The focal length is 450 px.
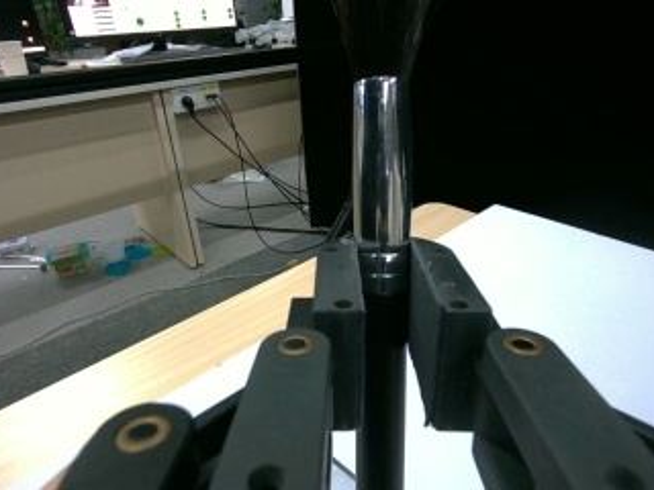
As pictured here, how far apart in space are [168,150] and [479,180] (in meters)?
1.013

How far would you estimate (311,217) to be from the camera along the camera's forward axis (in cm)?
162.3

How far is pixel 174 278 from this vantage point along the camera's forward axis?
175.5cm

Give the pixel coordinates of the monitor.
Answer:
(152, 17)

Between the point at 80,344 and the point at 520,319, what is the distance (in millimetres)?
1455

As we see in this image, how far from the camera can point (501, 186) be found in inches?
38.81

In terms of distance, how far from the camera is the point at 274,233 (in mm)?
2009

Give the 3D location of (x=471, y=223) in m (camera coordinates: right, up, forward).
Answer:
(0.168, 0.025, 0.509)

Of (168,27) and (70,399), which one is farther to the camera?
(168,27)

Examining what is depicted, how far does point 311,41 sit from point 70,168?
80.7 cm

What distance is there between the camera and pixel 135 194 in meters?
1.508

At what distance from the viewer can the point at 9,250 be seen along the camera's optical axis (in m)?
1.972

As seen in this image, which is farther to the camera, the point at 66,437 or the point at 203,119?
the point at 203,119

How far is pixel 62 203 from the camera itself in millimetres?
1378

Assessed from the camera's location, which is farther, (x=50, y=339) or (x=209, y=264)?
(x=209, y=264)

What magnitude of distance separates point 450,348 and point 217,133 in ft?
5.328

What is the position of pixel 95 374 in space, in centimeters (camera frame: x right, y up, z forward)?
(-18.8, -10.6, 36.8)

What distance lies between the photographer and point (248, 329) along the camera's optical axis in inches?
16.03
